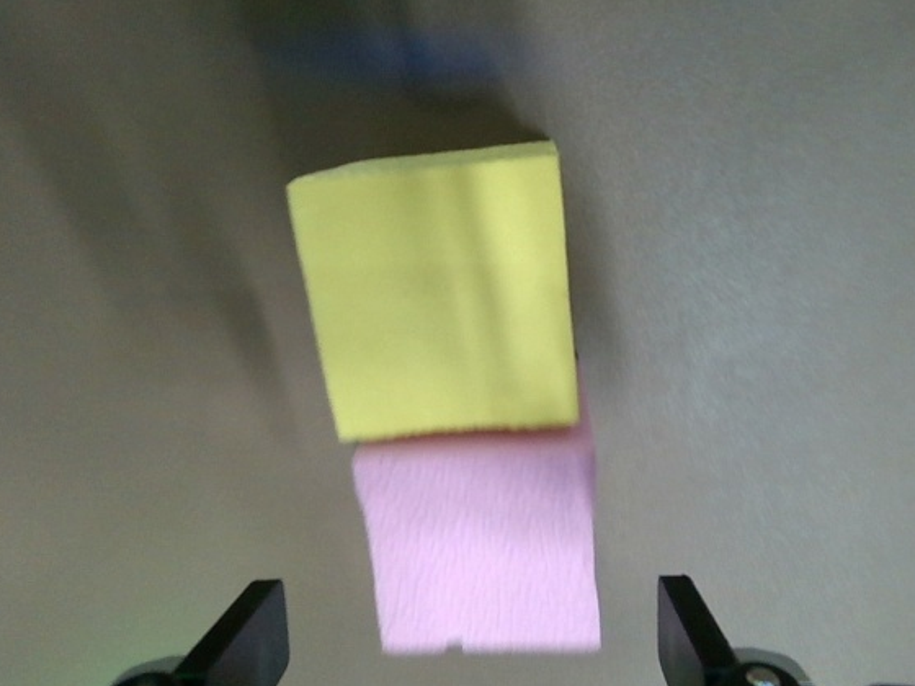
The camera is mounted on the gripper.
[INFO] the skewed yellow block located at (433, 253) depth (from camera): 132 mm
[INFO] the pink block located at (476, 516) depth (from camera): 151 mm
[INFO] the pink block located at (476, 516) vert. offset from the gripper axis, wrist cam: 22 mm up
[INFO] lateral and vertical fingertip move to the skewed yellow block located at (433, 253): 6 mm to the left, 84 mm up
